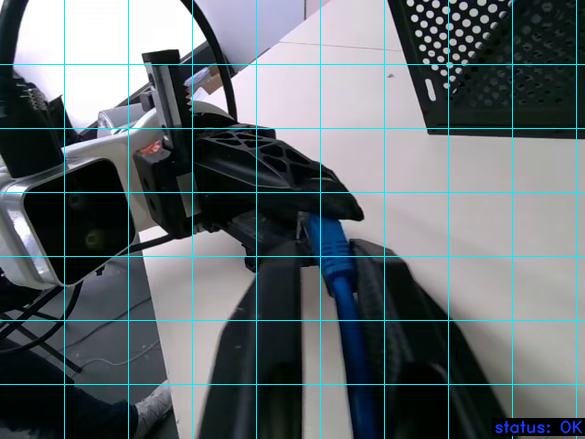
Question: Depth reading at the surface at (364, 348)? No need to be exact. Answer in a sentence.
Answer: I'd say 7 cm.

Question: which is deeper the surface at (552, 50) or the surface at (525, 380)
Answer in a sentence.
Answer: The surface at (552, 50) is more distant.

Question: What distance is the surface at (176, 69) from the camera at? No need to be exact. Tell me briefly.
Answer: Maybe 14 cm.

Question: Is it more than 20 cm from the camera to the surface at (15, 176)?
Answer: No.

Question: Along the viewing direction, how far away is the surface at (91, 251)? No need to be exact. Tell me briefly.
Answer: Close to 14 cm.

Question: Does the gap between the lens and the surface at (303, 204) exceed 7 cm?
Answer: Yes.

